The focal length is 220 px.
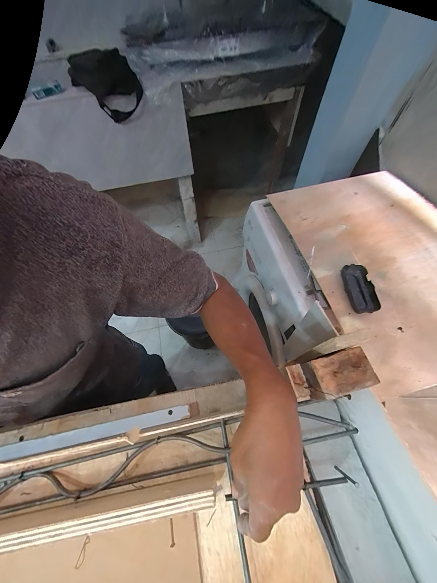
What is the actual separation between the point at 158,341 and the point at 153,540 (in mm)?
1106

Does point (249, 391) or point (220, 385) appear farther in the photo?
point (220, 385)

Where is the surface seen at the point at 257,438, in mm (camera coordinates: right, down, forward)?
(36, 136, 199)

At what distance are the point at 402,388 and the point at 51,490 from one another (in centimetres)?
60.4

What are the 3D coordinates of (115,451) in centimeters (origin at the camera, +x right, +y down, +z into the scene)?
(-15.5, 24.1, 32.3)

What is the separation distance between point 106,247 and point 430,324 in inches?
23.94

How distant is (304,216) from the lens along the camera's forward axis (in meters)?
0.581

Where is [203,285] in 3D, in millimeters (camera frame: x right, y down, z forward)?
(-22, -8, 307)

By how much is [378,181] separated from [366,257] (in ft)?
1.007

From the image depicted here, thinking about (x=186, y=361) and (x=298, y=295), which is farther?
(x=186, y=361)

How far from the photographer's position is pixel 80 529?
0.806 ft

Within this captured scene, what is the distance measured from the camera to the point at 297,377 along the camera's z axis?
0.870 ft

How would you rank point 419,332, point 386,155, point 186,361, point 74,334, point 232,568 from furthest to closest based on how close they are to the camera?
1. point 186,361
2. point 386,155
3. point 419,332
4. point 232,568
5. point 74,334

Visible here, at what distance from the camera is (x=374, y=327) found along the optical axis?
450 mm

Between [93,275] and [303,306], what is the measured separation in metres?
0.455

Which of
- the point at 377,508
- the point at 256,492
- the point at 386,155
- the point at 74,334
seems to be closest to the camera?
the point at 256,492

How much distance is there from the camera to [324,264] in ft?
1.678

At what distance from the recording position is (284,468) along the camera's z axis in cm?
18.7

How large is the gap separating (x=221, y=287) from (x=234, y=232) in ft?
4.585

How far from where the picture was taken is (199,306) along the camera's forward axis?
33.7cm

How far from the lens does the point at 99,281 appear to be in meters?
0.194

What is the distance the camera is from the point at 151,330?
4.479 ft

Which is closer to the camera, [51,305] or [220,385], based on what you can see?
[51,305]
